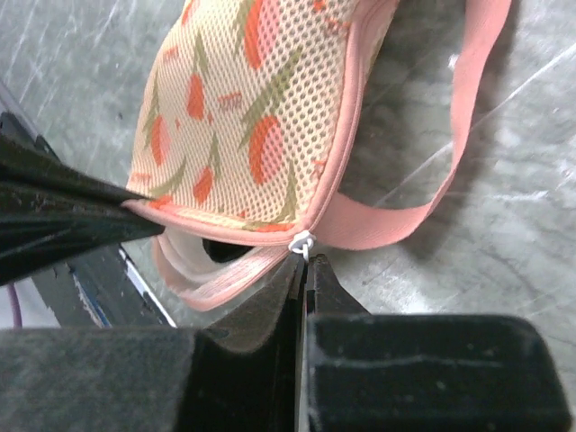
Prompt: In this picture, how far from the camera is pixel (427, 156)? Use centimeters.
Response: 16.8 centimeters

Prompt: In this picture, how far from the camera is pixel (30, 121)? Use centimeters.
Response: 45.5 centimeters

Prompt: In this picture, how far from the camera is pixel (572, 355)? Use centimeters.
Response: 13.2 centimeters

Prompt: In this picture, how far from the camera is pixel (562, 294)? Use centimeters.
Response: 13.5 centimeters

Prompt: In this picture, how far from the camera is pixel (260, 98)? Use centimeters.
Response: 17.1 centimeters

Prompt: In this picture, how far from the camera is pixel (535, 86)? Use centimeters.
Response: 14.1 centimeters

